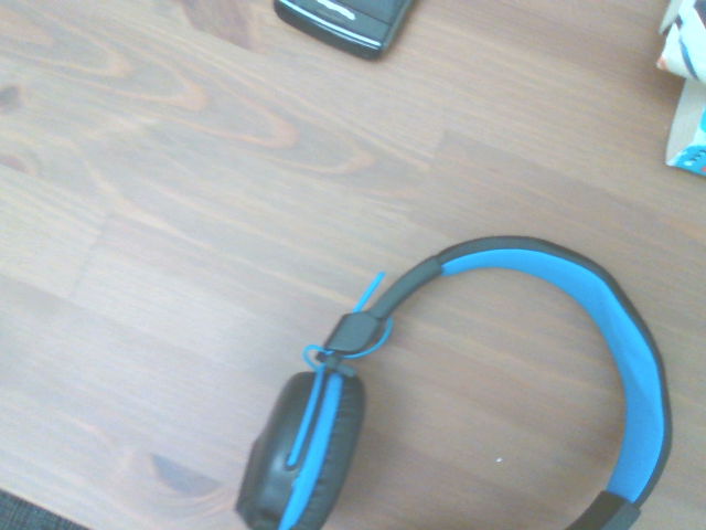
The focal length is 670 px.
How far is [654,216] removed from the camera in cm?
31.1

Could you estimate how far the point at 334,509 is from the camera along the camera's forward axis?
30.4 centimetres

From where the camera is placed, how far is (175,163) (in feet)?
1.04

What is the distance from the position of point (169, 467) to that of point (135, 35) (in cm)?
20.3

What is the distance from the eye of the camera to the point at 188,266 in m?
0.31

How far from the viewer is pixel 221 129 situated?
31.9 cm

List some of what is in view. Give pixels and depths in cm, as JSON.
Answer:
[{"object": "blue-banded black over-ear headphone", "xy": [641, 392], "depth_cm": 28.1}]

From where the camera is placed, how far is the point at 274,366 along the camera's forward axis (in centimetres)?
30.7

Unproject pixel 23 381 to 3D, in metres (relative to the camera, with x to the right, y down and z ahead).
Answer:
(-0.151, 0.056, 0.309)

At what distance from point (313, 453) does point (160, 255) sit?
126mm

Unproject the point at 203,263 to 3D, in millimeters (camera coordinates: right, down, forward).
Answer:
(-71, 2, 313)

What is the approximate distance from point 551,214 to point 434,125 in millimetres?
69

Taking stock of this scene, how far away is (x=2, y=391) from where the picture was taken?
1.015 ft

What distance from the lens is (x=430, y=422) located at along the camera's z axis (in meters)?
0.31

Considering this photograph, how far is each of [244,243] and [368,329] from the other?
3.11 inches
